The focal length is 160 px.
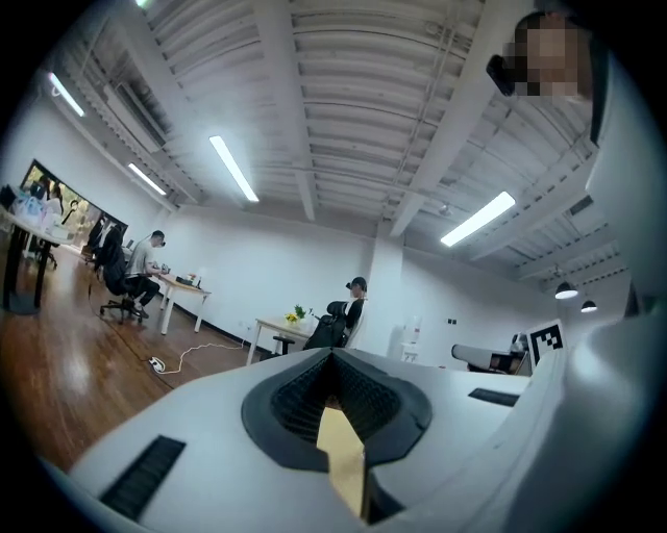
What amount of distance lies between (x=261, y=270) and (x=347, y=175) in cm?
211.8

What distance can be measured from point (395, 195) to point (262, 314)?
287.6 cm

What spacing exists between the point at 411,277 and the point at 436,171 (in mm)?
1791

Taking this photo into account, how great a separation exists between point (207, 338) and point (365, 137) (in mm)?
3490

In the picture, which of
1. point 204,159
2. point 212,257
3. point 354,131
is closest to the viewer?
point 354,131

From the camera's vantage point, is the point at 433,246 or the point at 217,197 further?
the point at 217,197

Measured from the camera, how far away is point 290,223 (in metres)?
2.92

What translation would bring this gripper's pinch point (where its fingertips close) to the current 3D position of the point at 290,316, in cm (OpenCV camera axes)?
(-48.3, 52.8, 162.6)

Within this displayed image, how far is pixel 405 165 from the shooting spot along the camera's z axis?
1.61m

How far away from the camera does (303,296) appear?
257.2 centimetres

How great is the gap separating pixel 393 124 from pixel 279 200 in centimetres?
240.5

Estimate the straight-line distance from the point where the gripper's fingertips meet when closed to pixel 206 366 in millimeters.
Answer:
2079

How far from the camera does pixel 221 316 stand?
8.238 feet

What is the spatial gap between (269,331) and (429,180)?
3088mm

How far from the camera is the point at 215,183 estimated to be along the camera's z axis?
2.71 metres

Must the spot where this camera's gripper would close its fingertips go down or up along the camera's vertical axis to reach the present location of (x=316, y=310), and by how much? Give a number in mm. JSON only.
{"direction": "down", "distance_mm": 668}

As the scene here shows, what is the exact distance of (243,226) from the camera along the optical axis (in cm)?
294.6

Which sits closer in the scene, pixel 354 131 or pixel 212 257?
pixel 354 131

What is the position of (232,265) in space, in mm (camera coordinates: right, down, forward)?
(-1891, -13, 2742)

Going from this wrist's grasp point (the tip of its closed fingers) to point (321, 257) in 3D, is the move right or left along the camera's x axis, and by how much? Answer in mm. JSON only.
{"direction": "left", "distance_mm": 184}

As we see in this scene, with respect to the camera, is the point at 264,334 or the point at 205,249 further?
the point at 205,249

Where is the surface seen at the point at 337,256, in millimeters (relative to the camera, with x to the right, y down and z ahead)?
(96, -175, 2732)

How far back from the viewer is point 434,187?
1.47m

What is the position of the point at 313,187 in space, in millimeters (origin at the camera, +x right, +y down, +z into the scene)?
(-281, -1207, 2253)

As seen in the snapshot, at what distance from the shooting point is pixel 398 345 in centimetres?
210.5

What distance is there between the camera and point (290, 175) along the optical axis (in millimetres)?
2239

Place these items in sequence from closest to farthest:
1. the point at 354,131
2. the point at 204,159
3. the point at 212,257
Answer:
1. the point at 354,131
2. the point at 204,159
3. the point at 212,257
